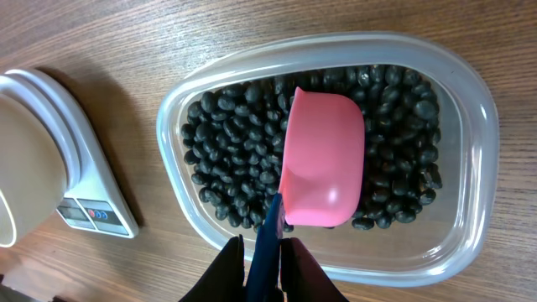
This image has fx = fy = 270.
How big is the gap between the gripper tips and the scoop seen at 323,151 in inches? No need to be exact. Answer in JSON.

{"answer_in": 2}

The bowl seen at 422,264 vs. the small white rectangular digital scale seen at 92,210 — which is nearer the gripper? Answer in JSON.

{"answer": "bowl"}

